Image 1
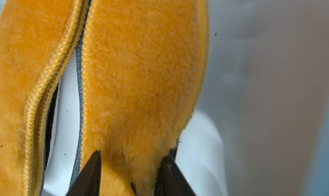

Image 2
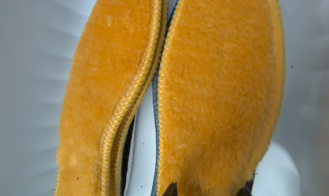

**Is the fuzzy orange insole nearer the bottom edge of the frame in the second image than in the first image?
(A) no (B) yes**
(B) yes

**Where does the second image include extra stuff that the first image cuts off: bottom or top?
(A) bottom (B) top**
(B) top

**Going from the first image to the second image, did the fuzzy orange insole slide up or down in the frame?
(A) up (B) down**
(B) down

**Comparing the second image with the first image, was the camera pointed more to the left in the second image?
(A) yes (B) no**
(A) yes

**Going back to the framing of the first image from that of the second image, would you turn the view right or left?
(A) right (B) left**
(A) right

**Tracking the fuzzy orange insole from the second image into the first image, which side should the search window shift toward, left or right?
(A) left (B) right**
(A) left

